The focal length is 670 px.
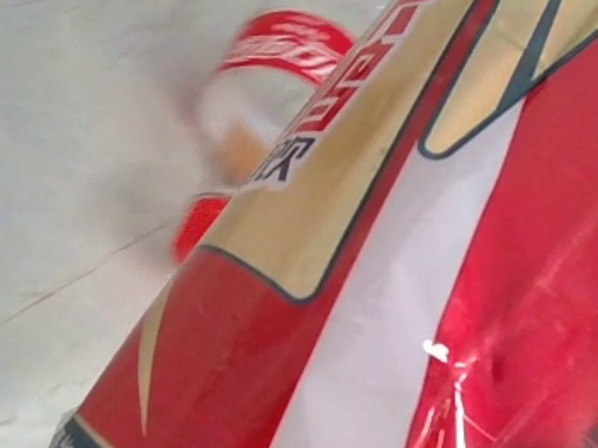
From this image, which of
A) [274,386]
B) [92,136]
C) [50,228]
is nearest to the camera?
[274,386]

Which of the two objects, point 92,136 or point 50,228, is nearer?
point 50,228

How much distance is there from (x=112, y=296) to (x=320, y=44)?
0.357ft

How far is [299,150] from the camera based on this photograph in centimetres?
7.0

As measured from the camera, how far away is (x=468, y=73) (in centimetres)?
6.7

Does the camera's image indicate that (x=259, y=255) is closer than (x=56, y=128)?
Yes

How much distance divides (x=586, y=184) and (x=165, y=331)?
0.142 ft

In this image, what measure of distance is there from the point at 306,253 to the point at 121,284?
0.176 m

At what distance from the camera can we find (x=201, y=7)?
290 millimetres

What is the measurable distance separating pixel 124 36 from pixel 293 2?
3.75 inches

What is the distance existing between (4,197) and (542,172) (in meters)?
0.190

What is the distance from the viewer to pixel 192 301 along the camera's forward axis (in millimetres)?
66

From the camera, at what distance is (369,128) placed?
0.219ft

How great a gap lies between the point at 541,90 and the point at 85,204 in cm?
19.0

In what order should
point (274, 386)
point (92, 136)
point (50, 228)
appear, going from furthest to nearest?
point (92, 136)
point (50, 228)
point (274, 386)

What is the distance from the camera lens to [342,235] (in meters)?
0.061

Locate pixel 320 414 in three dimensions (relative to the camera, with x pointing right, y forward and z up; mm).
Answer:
(2, 54, -16)

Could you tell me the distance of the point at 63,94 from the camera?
0.239 metres

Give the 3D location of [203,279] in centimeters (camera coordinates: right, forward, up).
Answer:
(-0.9, 6.7, -0.6)

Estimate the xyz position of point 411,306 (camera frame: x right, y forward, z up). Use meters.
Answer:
(0.010, 0.057, -0.007)

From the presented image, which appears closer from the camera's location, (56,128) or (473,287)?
(473,287)

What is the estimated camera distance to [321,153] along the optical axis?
6.8 cm

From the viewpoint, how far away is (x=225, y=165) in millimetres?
265
